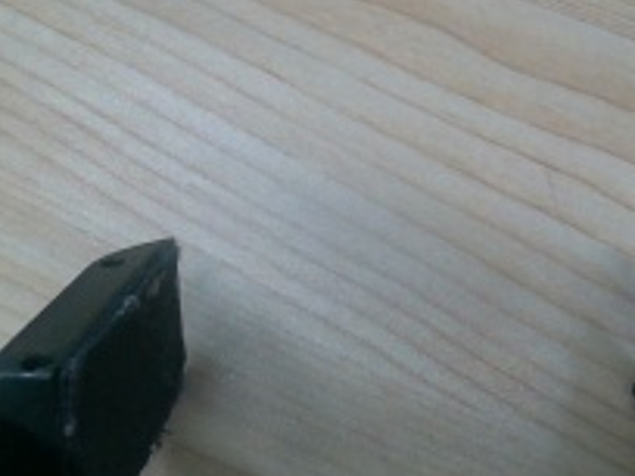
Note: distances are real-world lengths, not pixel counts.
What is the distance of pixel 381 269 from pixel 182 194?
0.038 m

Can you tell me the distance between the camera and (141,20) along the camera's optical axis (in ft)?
0.476

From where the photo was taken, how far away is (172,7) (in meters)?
0.147

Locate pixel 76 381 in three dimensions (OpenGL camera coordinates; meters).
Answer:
(-0.022, -0.013, -0.064)

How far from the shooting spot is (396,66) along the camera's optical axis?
0.446 ft

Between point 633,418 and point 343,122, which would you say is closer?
point 633,418

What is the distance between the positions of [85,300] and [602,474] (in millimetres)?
75

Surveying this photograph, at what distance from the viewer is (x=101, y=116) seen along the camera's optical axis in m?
0.132

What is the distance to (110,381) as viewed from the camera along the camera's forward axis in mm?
71

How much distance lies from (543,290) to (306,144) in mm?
50

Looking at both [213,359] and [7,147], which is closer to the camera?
[213,359]

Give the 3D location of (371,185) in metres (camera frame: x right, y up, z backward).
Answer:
(0.010, 0.009, -0.122)

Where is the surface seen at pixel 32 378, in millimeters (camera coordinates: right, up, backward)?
(-26, -13, -62)

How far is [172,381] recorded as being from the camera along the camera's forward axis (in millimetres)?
97

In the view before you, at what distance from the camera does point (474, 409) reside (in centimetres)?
10.1

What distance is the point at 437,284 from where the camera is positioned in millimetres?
112

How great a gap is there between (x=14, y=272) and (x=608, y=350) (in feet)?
0.323

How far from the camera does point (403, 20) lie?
14.2cm

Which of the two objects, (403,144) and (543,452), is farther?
(403,144)

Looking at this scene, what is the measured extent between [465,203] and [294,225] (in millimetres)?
30
